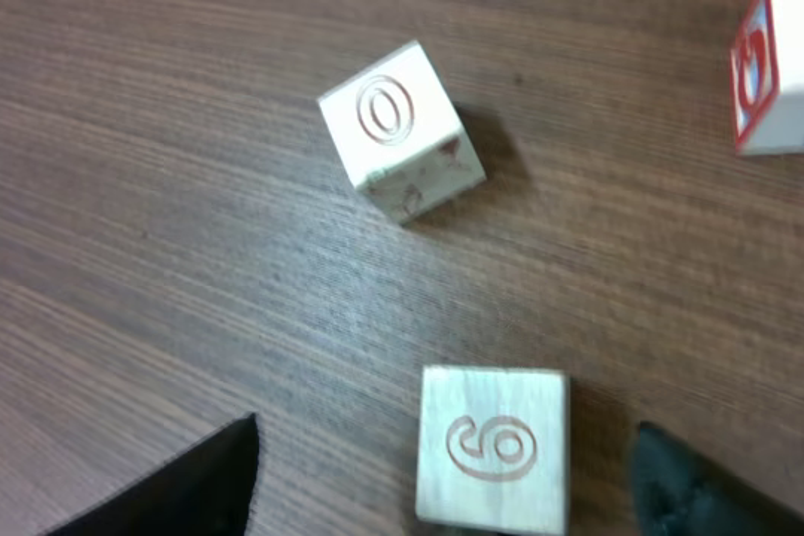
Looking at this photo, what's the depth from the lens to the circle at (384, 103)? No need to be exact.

122 mm

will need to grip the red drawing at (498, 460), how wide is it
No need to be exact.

12 mm

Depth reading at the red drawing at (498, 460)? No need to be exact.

95 mm

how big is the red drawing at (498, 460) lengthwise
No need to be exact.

18 mm

